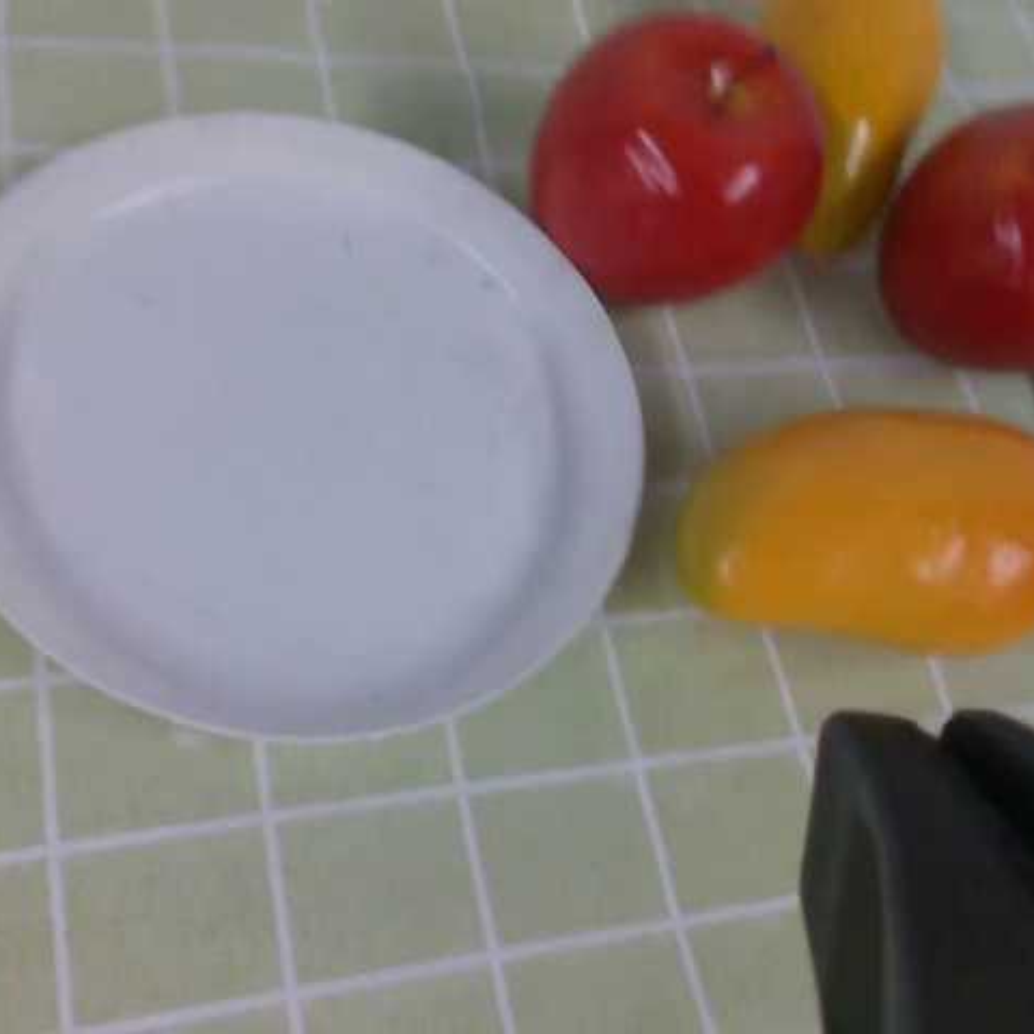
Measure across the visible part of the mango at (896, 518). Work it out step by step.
Real size ≈ 6.0 cm
Endpoints: (876, 642), (915, 411)
Apparent size = sqrt((915 - 876)^2 + (642 - 411)^2) = 234 px
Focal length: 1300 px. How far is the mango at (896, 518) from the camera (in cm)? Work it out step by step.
Depth = focal length * real size / apparent size = 1300 * 6.0 / 234 = 33.3 cm
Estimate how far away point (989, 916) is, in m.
0.074
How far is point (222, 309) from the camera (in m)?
0.355
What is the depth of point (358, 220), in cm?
37.6
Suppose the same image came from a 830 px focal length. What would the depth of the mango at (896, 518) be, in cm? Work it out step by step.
Depth = focal length * real size / apparent size = 830 * 6.0 / 234 = 21.3 cm
